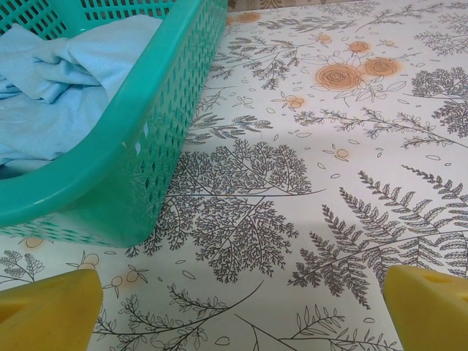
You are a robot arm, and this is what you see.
Input: Should the gripper go up or down in the onboard camera view so it's aimed squarely at the blue t-shirt located at x=58, y=88? Reply in plain English.
Output: The gripper should go up.
Input: For alignment with the blue t-shirt located at x=58, y=88, is a left correction of the hand required? Reply YES or NO.
Output: YES
